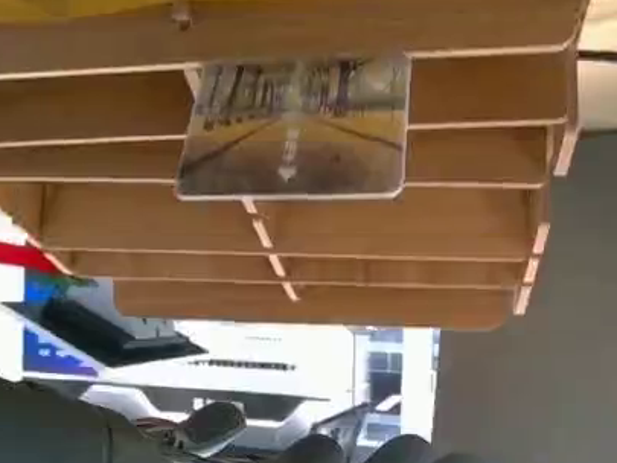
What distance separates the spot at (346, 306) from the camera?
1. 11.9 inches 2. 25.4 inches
1
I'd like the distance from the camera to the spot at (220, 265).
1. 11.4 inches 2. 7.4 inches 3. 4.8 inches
1
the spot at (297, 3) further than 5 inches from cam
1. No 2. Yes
2
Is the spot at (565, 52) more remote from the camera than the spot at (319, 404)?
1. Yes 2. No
2
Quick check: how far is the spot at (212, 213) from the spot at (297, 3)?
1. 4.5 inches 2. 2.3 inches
1
